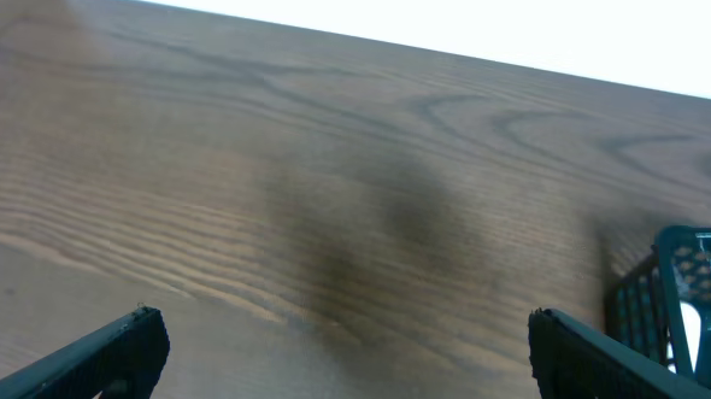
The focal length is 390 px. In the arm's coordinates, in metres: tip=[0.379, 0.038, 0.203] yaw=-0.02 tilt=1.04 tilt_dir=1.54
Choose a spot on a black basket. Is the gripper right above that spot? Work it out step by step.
Black basket: pixel (677, 306)
Going straight down, the gripper lands: below the image
Gap right in the image ≈ 0.207 m
Gap up in the image ≈ 0.049 m
Image right, in the arm's axes = (cos(yaw), sin(yaw)) = (cos(-0.02), sin(-0.02)) = (1.000, -0.020)
Image up, in the arm's axes = (-sin(yaw), cos(yaw)) = (0.020, 1.000)
Move = gap right × image right + gap up × image up = 0.207 × (1.000, -0.020) + 0.049 × (0.020, 1.000) = (0.208, 0.045) m
New position = tip + move = (0.379, 0.038) + (0.208, 0.045) = (0.587, 0.083) m
Distance to move = √(0.208² + 0.045²) = 0.213 m
Lined up (within 0.02 m)? 0.213 ≥ 0.02, so no
